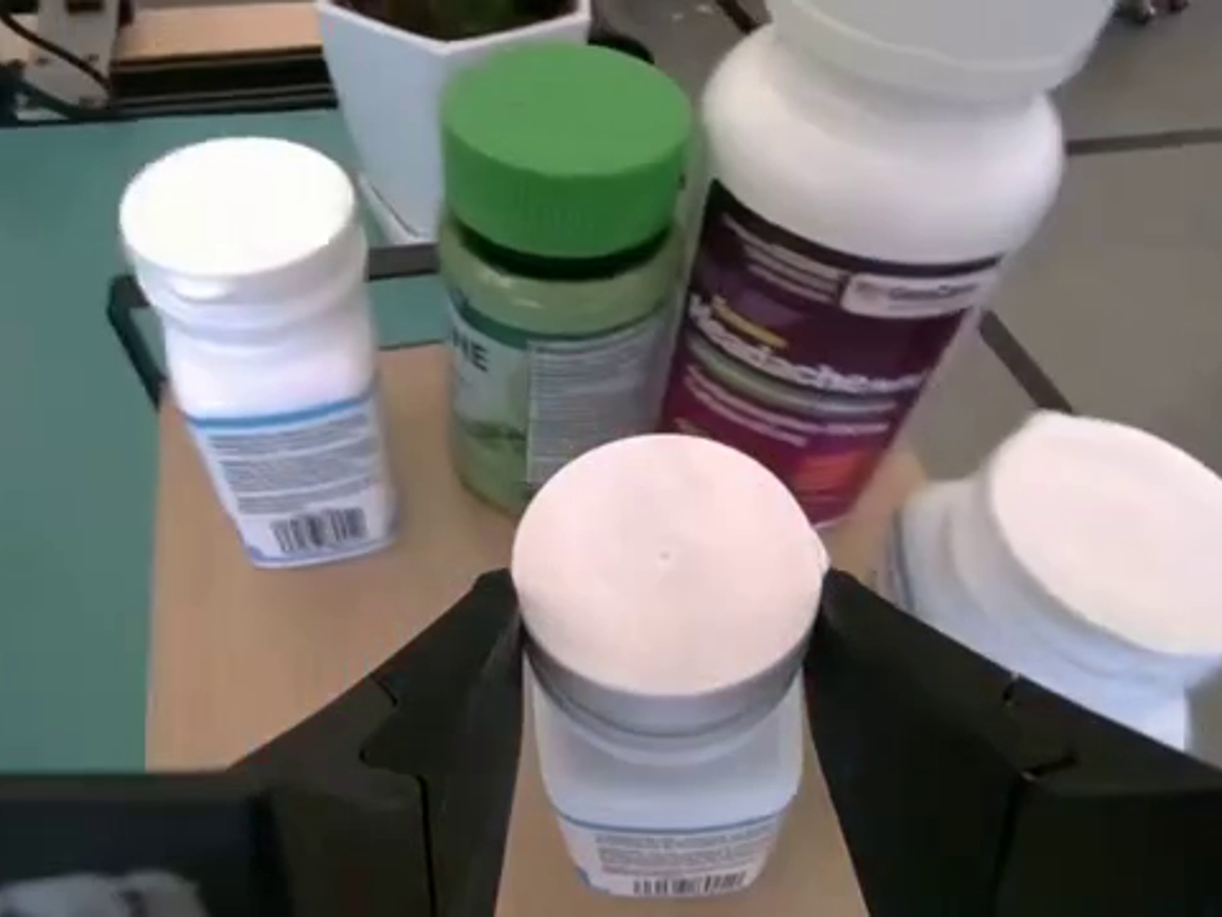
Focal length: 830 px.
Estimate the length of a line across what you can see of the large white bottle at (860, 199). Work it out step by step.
Actual span ≈ 6.0 cm
Opposite edges: (703, 97), (991, 284)
Span in the image = √((991 − 703)² + (284 − 97)²) = 343 px
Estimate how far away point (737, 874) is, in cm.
14.2
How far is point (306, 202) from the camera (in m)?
0.144
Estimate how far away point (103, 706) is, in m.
0.308
